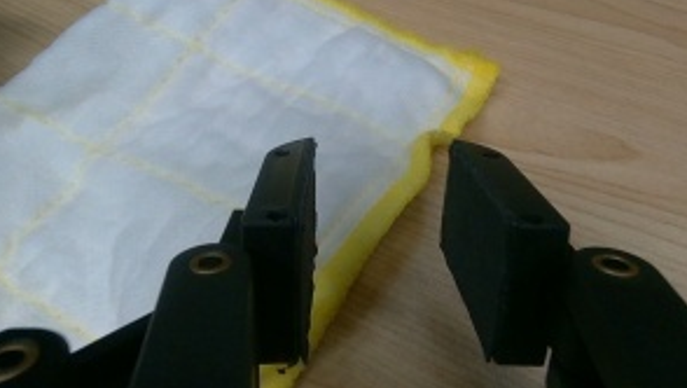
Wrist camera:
Which is the far one, pixel <473, 379> or the cloth seen at <188, 115>?
(A) the cloth seen at <188, 115>
(B) pixel <473, 379>
A
Camera distance of pixel <185, 286>?
(A) 2.6 in
(B) 4.5 in
A
From the camera, how far is pixel <391, 171>?
(A) 9.9 in
(B) 5.8 in
(C) 3.4 in
B
For this image, determine the depth of pixel <148, 36>.
(A) 6.3 in
(B) 10.0 in
(C) 2.5 in
(D) 4.0 in
A
Need the farther of pixel <304, 276> and pixel <164, 101> from the camera.
(A) pixel <164, 101>
(B) pixel <304, 276>
A
